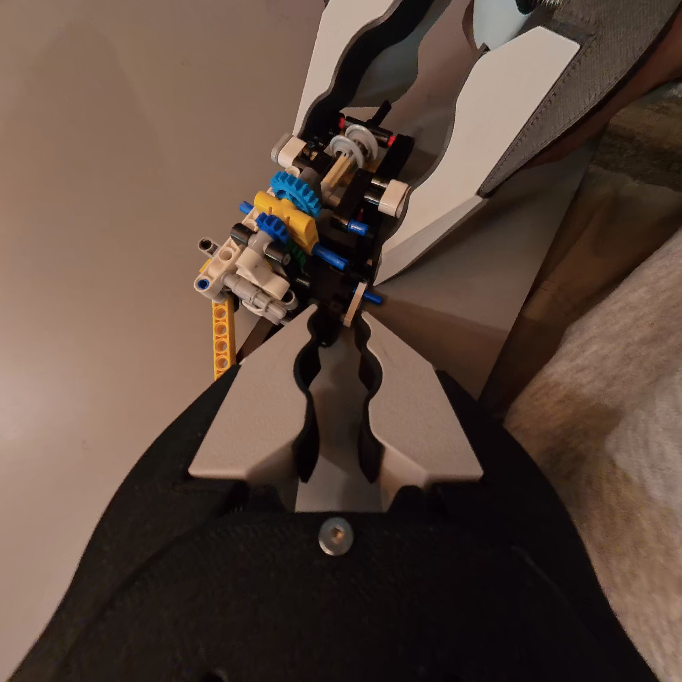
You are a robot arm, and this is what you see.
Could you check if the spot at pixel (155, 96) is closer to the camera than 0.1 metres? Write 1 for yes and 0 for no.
0
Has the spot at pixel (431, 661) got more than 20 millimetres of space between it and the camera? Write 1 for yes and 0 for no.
1
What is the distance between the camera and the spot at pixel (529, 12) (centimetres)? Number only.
8.7
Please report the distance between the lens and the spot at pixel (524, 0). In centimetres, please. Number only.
8.3
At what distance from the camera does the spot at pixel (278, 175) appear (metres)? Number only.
0.110
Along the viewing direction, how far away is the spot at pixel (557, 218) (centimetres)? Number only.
15.6
